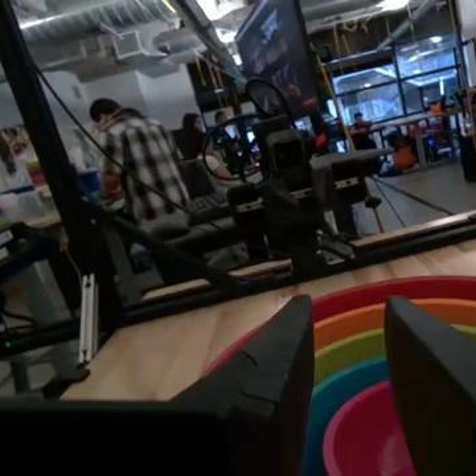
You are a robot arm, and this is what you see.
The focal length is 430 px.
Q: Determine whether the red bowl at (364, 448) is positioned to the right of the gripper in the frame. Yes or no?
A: yes
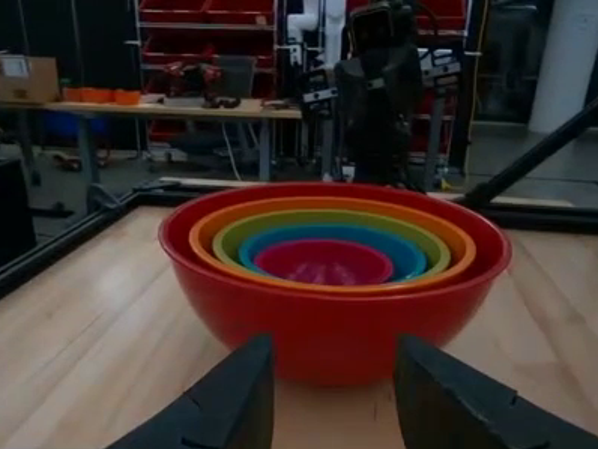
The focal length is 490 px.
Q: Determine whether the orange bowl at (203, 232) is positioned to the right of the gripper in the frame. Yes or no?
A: no
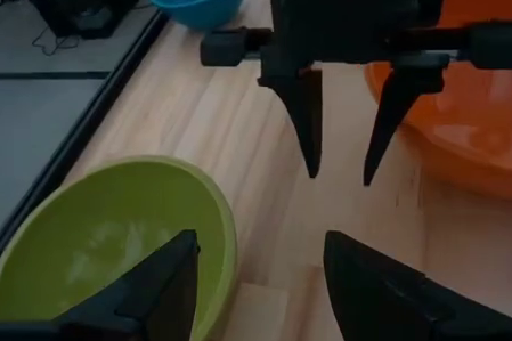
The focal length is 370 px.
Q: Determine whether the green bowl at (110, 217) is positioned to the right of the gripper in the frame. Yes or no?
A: no
